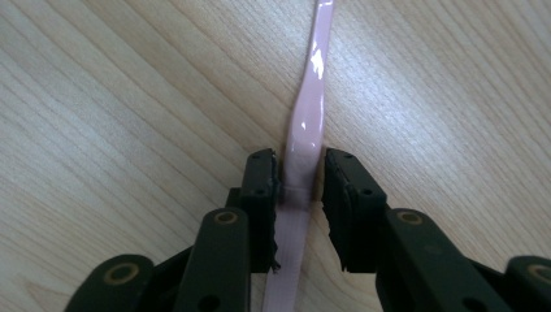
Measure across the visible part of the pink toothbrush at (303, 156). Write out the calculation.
Physical size ≈ 1.2 cm
Opposite edges: (284, 153), (319, 159)
Size in the image = sqrt((319 - 284)^2 + (159 - 153)^2) = 36 px
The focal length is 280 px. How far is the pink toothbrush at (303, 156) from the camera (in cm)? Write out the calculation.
Depth = focal length * physical size / size in the image = 280 * 1.2 / 36 = 9.3 cm
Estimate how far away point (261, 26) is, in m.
0.101
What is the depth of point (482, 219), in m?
0.114
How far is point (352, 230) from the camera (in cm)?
7.2
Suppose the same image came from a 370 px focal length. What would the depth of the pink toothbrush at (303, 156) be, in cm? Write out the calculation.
Depth = focal length * physical size / size in the image = 370 * 1.2 / 36 = 12.3 cm
